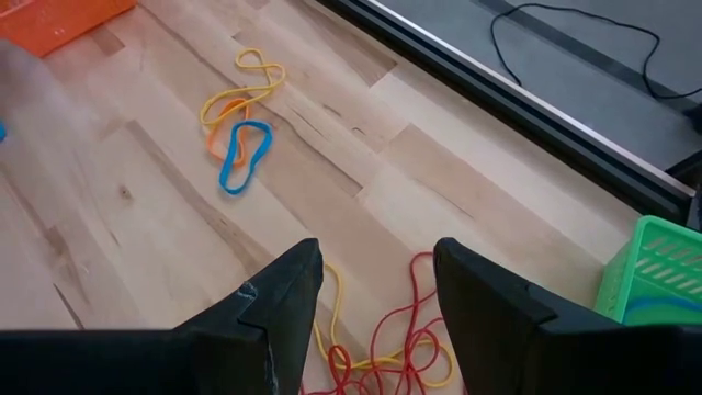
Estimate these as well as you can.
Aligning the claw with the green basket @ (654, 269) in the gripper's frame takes 7.5 inches to the right and 2.8 inches down.
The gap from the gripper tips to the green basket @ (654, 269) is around 9.0 inches.
